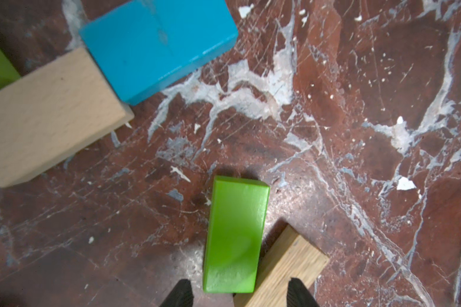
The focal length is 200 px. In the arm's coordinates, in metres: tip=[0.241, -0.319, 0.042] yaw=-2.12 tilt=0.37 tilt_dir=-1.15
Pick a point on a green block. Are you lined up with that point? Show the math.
Green block: pixel (235, 233)
Where the gripper would land: (233, 267)
Offset right in the image ≈ 0.001 m
Offset up in the image ≈ 0.019 m
Image right, in the arm's axes = (cos(yaw), sin(yaw)) = (cos(-2.12), sin(-2.12)) = (-0.522, -0.853)
Image up, in the arm's axes = (-sin(yaw), cos(yaw)) = (0.853, -0.522)
Move = offset right × image right + offset up × image up = 0.001 × (-0.522, -0.853) + 0.019 × (0.853, -0.522) = (0.016, -0.011) m
New position = tip + move = (0.241, -0.319) + (0.016, -0.011) = (0.257, -0.330) m
Length of the move = √(0.016² + (-0.011)²) = 0.019 m
Lined up (within 0.02 m)? 0.019 < 0.02, so yes
